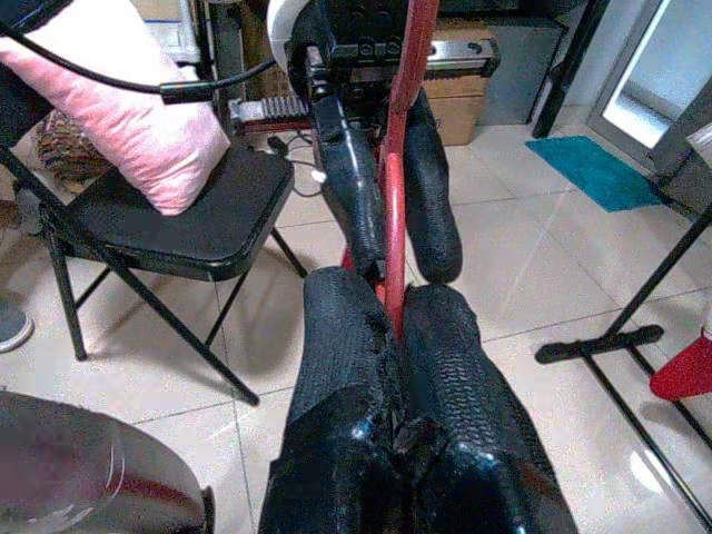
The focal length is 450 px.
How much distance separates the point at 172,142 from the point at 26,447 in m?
0.617

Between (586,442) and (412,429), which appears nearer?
(412,429)

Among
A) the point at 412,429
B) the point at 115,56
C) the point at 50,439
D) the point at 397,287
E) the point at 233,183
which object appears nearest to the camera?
the point at 412,429

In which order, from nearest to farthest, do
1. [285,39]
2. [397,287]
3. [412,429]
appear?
[412,429] → [397,287] → [285,39]

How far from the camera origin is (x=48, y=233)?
2.629 feet

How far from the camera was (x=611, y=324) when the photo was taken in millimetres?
1167

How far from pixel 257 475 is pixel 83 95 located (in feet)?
2.424

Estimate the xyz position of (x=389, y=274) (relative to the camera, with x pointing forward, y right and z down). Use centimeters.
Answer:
(9.4, 0.8, 0.2)

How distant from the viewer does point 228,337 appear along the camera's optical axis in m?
1.113

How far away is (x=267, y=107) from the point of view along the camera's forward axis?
0.627ft

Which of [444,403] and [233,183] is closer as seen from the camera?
[444,403]

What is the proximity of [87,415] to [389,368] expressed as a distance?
36.0 cm

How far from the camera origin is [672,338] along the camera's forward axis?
1.145 m

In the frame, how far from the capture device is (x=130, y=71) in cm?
69.7

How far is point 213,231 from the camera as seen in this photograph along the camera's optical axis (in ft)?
2.720

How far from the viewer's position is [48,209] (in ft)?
2.487

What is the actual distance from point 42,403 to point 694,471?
3.838ft

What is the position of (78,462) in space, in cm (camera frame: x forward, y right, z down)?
(31.4, -19.1, 13.8)

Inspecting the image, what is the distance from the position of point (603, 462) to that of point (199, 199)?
991mm

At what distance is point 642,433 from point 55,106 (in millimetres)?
1306

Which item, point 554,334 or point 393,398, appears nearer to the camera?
point 393,398

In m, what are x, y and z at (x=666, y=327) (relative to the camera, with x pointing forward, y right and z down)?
(1.170, 0.841, 0.163)

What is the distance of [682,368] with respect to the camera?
2.736ft
